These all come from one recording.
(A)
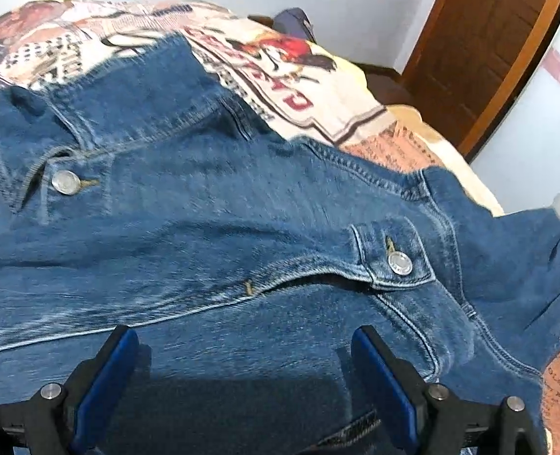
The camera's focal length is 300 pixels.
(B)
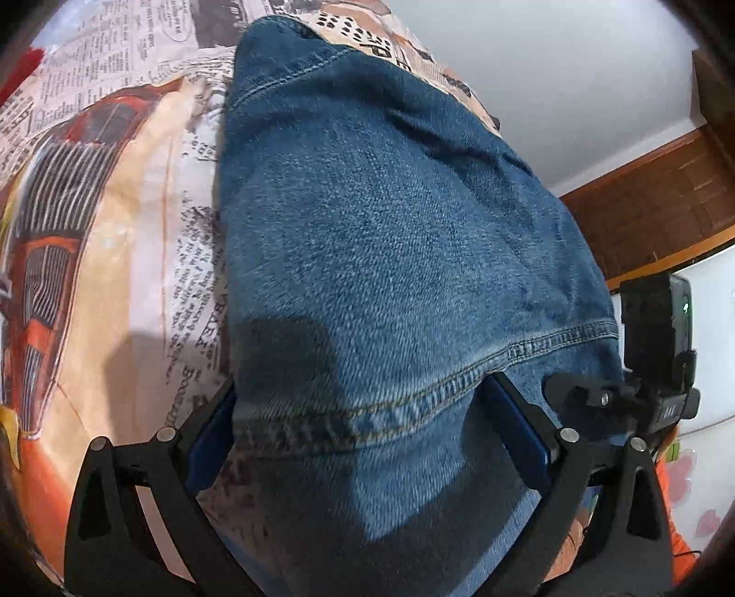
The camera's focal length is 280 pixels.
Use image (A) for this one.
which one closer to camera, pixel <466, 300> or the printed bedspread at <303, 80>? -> pixel <466, 300>
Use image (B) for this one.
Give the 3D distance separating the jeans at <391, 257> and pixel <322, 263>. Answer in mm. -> 22
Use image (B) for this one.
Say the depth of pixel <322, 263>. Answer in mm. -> 85
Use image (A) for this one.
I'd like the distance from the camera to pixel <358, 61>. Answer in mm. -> 1776
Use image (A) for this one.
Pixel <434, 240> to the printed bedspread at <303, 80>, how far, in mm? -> 244
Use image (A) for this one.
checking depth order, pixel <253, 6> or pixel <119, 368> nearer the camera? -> pixel <119, 368>
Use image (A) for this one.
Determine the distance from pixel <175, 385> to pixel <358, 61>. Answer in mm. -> 2132
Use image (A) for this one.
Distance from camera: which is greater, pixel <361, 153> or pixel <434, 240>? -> pixel <361, 153>
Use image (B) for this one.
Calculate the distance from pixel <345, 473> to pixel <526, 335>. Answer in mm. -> 105
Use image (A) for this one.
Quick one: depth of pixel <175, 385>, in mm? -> 116
